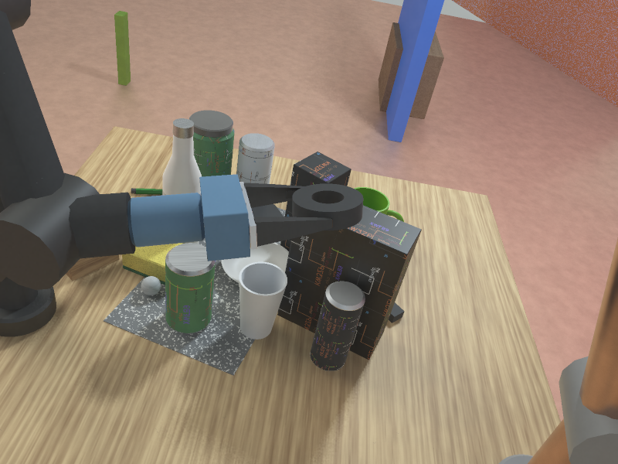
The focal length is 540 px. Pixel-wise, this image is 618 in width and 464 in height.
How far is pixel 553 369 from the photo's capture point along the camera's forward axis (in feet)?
5.551

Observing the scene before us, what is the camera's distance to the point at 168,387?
0.701 meters

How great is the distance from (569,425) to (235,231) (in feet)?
1.217

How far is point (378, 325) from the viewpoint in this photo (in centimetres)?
74.6

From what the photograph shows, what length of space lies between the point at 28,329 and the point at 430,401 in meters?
0.560

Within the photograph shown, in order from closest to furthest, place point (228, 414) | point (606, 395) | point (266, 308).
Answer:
point (606, 395), point (228, 414), point (266, 308)

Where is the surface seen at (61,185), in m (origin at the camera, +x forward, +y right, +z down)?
(0.471, -0.218, -0.041)

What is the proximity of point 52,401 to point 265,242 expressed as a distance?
0.388 m

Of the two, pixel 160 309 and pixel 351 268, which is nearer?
pixel 351 268

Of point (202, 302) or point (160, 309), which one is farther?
point (160, 309)

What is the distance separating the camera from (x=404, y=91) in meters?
2.573

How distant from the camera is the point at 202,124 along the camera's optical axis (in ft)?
3.108

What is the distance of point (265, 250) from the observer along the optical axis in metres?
0.928

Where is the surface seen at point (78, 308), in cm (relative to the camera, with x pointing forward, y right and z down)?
(77.9, -33.6, 11.1)

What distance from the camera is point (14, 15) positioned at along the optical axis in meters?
0.506

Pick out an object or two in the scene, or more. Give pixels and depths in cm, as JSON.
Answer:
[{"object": "can", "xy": [255, 158], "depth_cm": 98.1}, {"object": "box", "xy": [354, 262], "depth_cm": 70.7}, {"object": "cup", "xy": [257, 304], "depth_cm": 72.9}]

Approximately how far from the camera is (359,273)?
28.09 inches

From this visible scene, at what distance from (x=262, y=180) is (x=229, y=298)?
271mm
